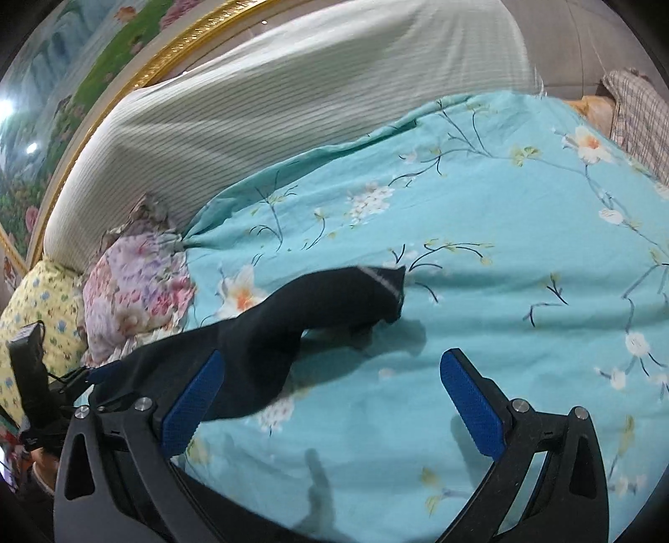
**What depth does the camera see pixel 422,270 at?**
Looks like 20.8 centimetres.

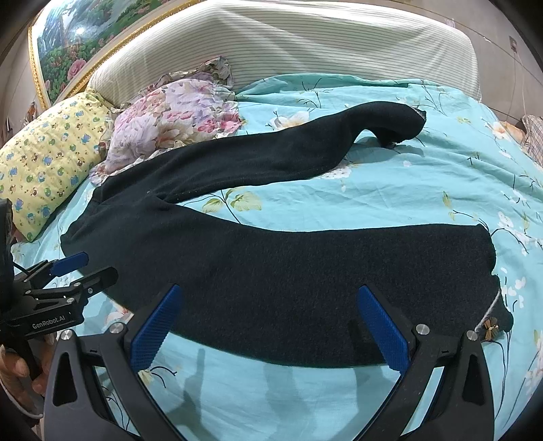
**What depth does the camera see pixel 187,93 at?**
Looks like 41.9 centimetres.

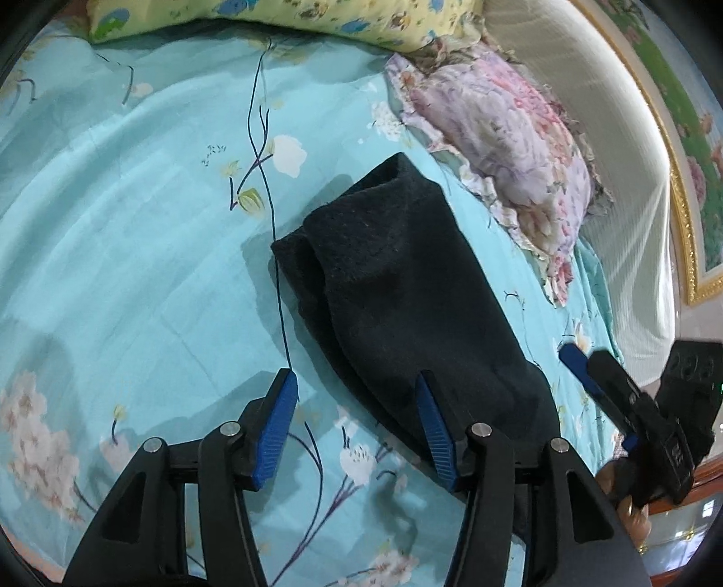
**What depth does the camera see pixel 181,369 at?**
Looks like 9.8 centimetres.

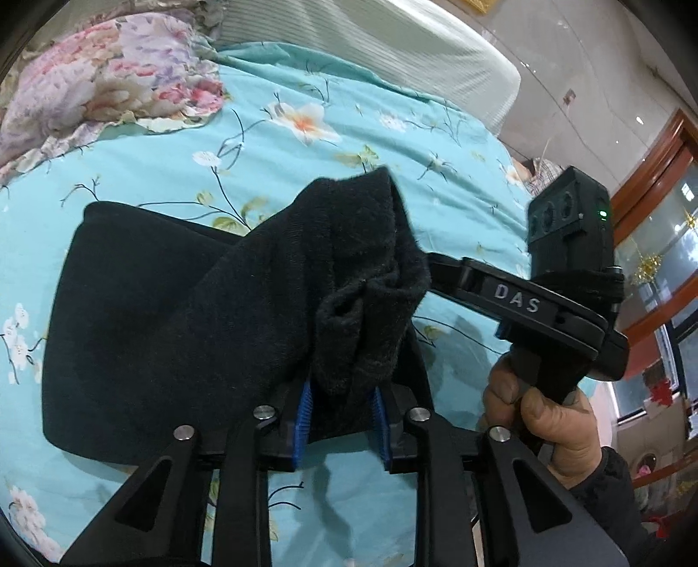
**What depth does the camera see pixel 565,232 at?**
Looks like 10.9 centimetres.

